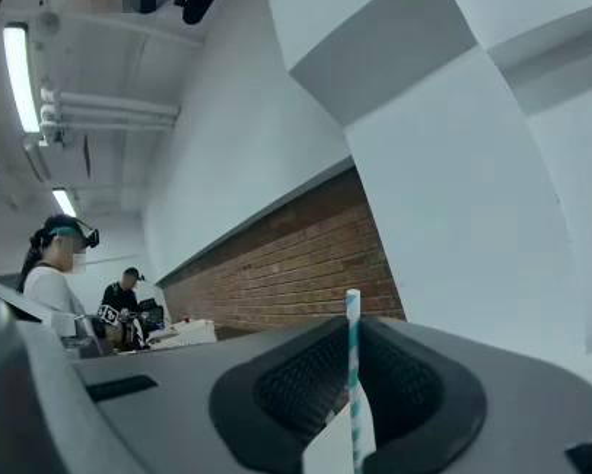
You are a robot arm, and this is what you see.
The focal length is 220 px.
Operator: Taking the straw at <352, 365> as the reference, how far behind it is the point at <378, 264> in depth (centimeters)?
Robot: I'd say 65.0 centimetres.
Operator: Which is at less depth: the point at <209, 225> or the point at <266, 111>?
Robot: the point at <266, 111>
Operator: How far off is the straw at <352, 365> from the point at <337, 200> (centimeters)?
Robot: Roughly 77.8 centimetres in a straight line.
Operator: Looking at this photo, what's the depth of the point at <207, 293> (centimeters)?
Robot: Approximately 212.2 centimetres.
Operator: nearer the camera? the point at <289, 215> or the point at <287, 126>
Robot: The point at <287, 126> is closer to the camera.
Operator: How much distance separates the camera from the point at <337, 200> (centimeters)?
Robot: The point at <337, 200> sits about 84.4 centimetres away.
